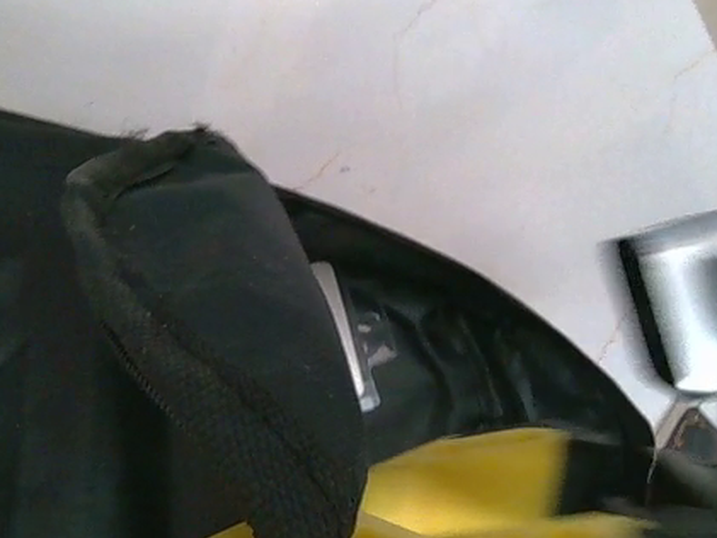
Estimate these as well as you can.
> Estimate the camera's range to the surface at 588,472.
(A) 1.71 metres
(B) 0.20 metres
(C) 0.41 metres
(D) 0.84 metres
B
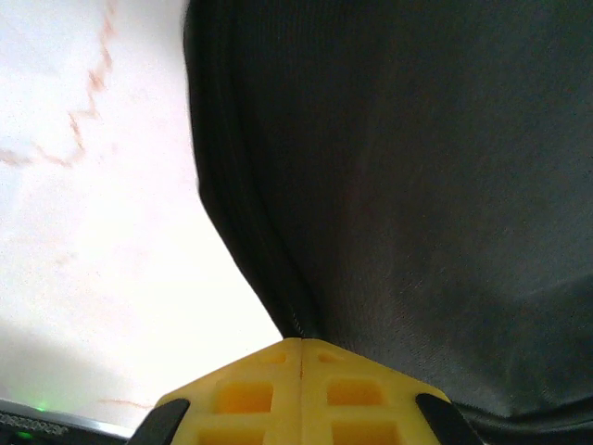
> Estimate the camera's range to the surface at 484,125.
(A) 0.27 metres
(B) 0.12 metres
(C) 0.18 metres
C
